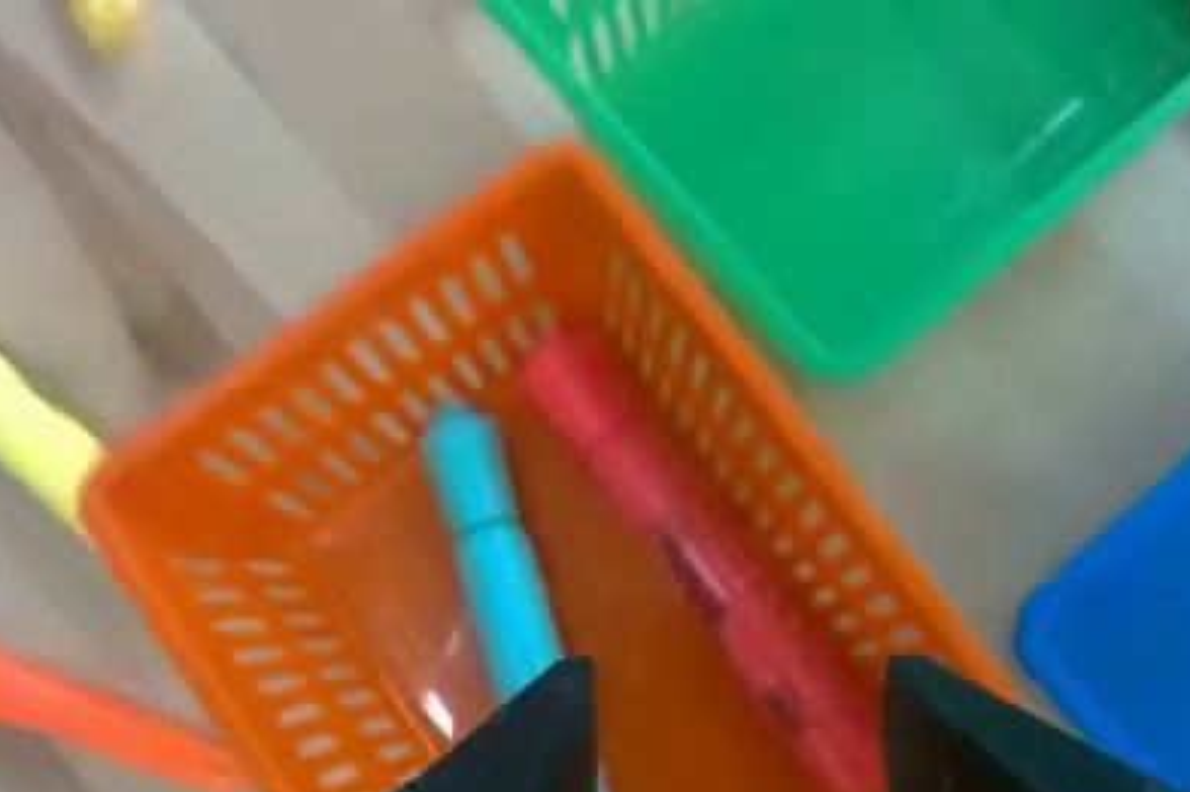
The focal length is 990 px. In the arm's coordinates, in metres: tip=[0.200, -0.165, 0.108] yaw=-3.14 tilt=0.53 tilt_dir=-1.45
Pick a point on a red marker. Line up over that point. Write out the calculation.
Red marker: pixel (702, 593)
Going straight down, the gripper lands at: (746, 703)
Offset right in the picture ≈ -0.009 m
Offset up in the picture ≈ 0.023 m
Picture right, in the arm's axes = (cos(yaw), sin(yaw)) = (cos(-3.14), sin(-3.14)) = (-1.000, -0.002)
Picture up, in the arm's axes = (-sin(yaw), cos(yaw)) = (0.002, -1.000)
Move = offset right · picture right + offset up · picture up = -0.009 · (-1.000, -0.002) + 0.023 · (0.002, -1.000) = (0.009, -0.023) m
New position = tip + move = (0.200, -0.165) + (0.009, -0.023) = (0.209, -0.188) m
Length of the move = √(0.009² + (-0.023)²) = 0.025 m
Already lined up (within 0.02 m)? 0.025 ≥ 0.02, so no
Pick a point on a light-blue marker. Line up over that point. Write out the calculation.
Light-blue marker: pixel (511, 635)
Going straight down, the gripper lands at: (746, 703)
Offset right in the picture ≈ -0.048 m
Offset up in the picture ≈ 0.013 m
Picture right, in the arm's axes = (cos(yaw), sin(yaw)) = (cos(-3.14), sin(-3.14)) = (-1.000, -0.002)
Picture up, in the arm's axes = (-sin(yaw), cos(yaw)) = (0.002, -1.000)
Move = offset right · picture right + offset up · picture up = -0.048 · (-1.000, -0.002) + 0.013 · (0.002, -1.000) = (0.048, -0.013) m
New position = tip + move = (0.200, -0.165) + (0.048, -0.013) = (0.248, -0.178) m
Length of the move = √(0.048² + (-0.013)²) = 0.050 m
Already lined up (within 0.02 m)? 0.050 ≥ 0.02, so no
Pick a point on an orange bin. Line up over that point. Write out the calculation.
Orange bin: pixel (220, 456)
Going straight down, the gripper lands at: (746, 703)
Offset right in the picture ≈ -0.099 m
Offset up in the picture ≈ 0.045 m
Picture right, in the arm's axes = (cos(yaw), sin(yaw)) = (cos(-3.14), sin(-3.14)) = (-1.000, -0.002)
Picture up, in the arm's axes = (-sin(yaw), cos(yaw)) = (0.002, -1.000)
Move = offset right · picture right + offset up · picture up = -0.099 · (-1.000, -0.002) + 0.045 · (0.002, -1.000) = (0.099, -0.045) m
New position = tip + move = (0.200, -0.165) + (0.099, -0.045) = (0.299, -0.210) m
Length of the move = √(0.099² + (-0.045)²) = 0.109 m
Already lined up (within 0.02 m)? 0.109 ≥ 0.02, so no
